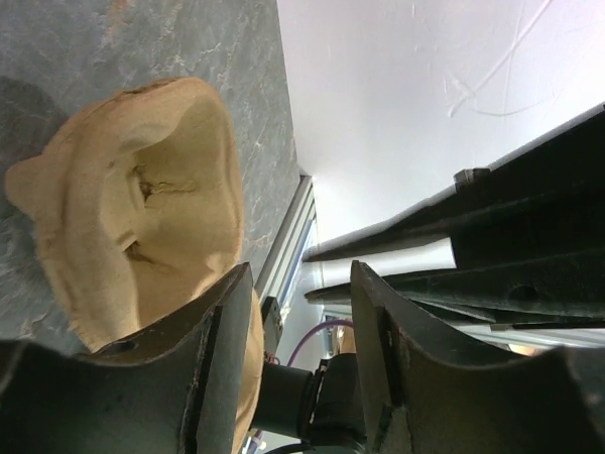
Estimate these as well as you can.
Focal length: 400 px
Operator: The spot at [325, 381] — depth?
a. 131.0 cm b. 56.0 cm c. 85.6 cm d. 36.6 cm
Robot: d
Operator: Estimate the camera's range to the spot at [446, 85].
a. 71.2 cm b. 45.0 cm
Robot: b
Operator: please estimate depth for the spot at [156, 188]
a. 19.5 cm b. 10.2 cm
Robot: a
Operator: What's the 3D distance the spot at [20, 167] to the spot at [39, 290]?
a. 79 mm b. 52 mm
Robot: b
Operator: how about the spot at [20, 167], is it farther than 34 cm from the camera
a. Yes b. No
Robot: b
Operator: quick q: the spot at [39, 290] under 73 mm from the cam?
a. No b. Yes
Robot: a
